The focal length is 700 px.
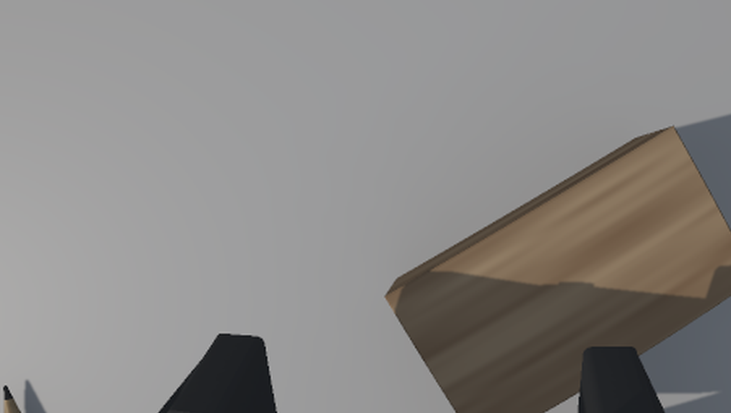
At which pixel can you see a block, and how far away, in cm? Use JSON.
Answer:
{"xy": [569, 284], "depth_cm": 11.6}

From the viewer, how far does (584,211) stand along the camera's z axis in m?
0.116

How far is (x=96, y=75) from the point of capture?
0.156m

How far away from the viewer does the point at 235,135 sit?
0.151 m

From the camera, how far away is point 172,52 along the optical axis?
15.3cm

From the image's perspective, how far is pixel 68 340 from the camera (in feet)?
0.517

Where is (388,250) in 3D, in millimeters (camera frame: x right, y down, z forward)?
(5, 9, 148)

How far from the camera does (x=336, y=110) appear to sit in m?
0.149

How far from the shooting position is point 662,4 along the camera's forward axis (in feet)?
0.457

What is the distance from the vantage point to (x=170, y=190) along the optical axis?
0.154 meters
